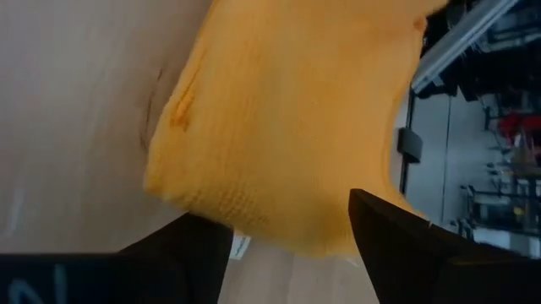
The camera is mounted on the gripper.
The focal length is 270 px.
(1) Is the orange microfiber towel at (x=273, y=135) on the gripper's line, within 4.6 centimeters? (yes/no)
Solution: yes
